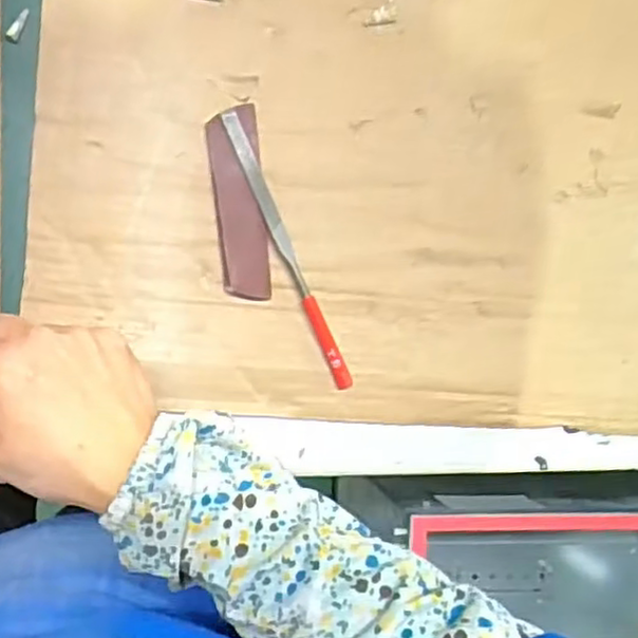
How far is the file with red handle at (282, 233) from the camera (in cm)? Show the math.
Opposite edges: (226, 110), (348, 388)
Real size ≈ 18.5 cm
Apparent size = √((348 - 226)² + (388 - 110)²) = 304 px
Focal length ≈ 740 px
Depth = focal length × real size / apparent size = 740 × 18.5 / 304 = 45.0 cm
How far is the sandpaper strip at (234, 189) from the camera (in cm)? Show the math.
Opposite edges: (230, 107), (250, 300)
Real size ≈ 11.7 cm
Apparent size = √((250 - 230)² + (300 - 107)²) = 194 px
Depth = focal length × real size / apparent size = 740 × 11.7 / 194 = 44.6 cm
